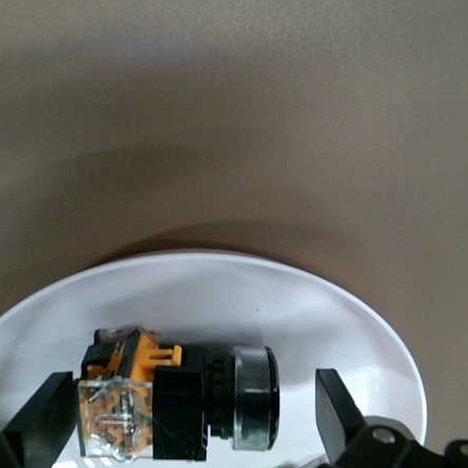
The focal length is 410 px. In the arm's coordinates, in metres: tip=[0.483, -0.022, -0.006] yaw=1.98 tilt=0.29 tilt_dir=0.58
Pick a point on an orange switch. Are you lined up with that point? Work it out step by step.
Orange switch: pixel (166, 400)
Where the gripper would land: (194, 377)
Offset right in the image ≈ -0.008 m
Offset up in the image ≈ 0.017 m, after correcting for the viewing angle (in raw pixels, the point is below the landing spot)
Image right, in the arm's axes = (cos(yaw), sin(yaw)) = (cos(1.98), sin(1.98)) = (-0.398, 0.917)
Image up, in the arm's axes = (-sin(yaw), cos(yaw)) = (-0.917, -0.398)
Move = offset right * image right + offset up * image up = -0.008 * (-0.398, 0.917) + 0.017 * (-0.917, -0.398) = (-0.012, -0.014) m
Target = tip + move = (0.483, -0.022) + (-0.012, -0.014) = (0.471, -0.036) m
Distance to move = sqrt((-0.012)^2 + (-0.014)^2) = 0.018 m
Lined up (within 0.02 m)? 0.018 < 0.02, so yes
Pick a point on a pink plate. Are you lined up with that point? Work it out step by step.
Pink plate: pixel (199, 289)
Where the gripper would land: (194, 377)
Offset right in the image ≈ 0.003 m
Offset up in the image ≈ 0.042 m
Image right, in the arm's axes = (cos(yaw), sin(yaw)) = (cos(1.98), sin(1.98)) = (-0.398, 0.917)
Image up, in the arm's axes = (-sin(yaw), cos(yaw)) = (-0.917, -0.398)
Move = offset right * image right + offset up * image up = 0.003 * (-0.398, 0.917) + 0.042 * (-0.917, -0.398) = (-0.040, -0.014) m
Target = tip + move = (0.483, -0.022) + (-0.040, -0.014) = (0.443, -0.036) m
Distance to move = sqrt((-0.040)^2 + (-0.014)^2) = 0.042 m
Lined up (within 0.02 m)? 0.042 >= 0.02, so no
